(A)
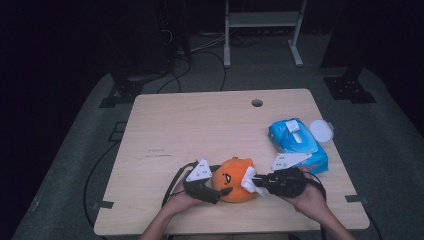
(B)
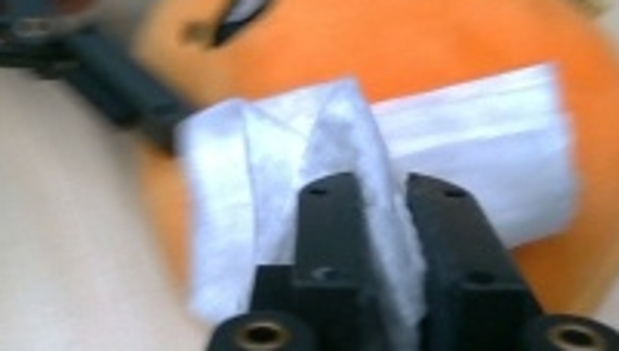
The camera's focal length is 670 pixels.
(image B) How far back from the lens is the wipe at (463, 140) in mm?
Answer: about 120 mm
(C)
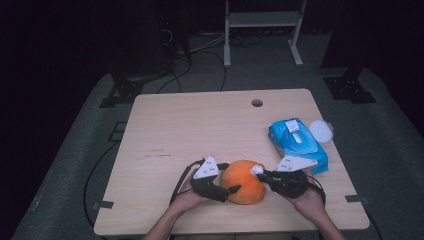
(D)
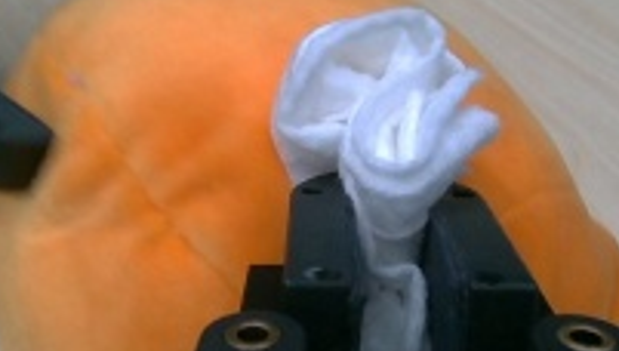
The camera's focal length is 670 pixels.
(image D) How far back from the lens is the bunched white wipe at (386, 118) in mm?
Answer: about 96 mm
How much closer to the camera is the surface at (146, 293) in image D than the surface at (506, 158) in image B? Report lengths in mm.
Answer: 23 mm
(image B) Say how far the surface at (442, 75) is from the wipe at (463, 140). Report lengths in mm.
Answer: about 19 mm
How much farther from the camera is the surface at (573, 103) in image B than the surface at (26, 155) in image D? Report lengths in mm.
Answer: 35 mm
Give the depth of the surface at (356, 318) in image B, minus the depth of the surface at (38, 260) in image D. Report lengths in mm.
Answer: -30 mm
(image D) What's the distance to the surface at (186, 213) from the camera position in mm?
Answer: about 98 mm
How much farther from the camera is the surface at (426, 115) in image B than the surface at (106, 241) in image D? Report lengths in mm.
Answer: 23 mm
